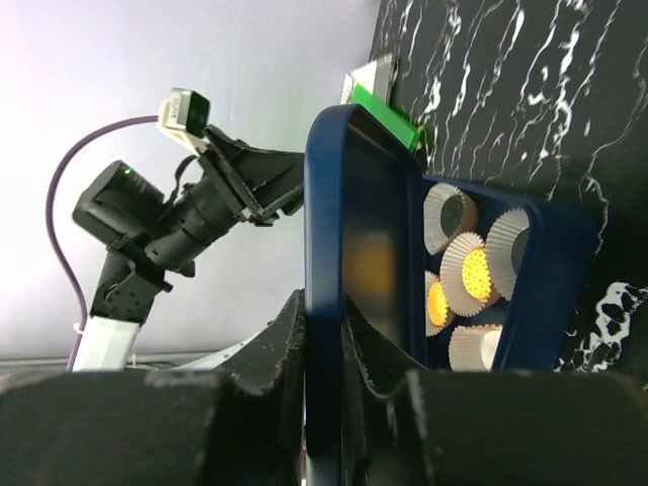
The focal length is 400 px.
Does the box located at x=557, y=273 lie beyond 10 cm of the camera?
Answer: Yep
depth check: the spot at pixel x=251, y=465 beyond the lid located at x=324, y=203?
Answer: Nope
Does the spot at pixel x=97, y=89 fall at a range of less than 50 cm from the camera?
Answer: Nope
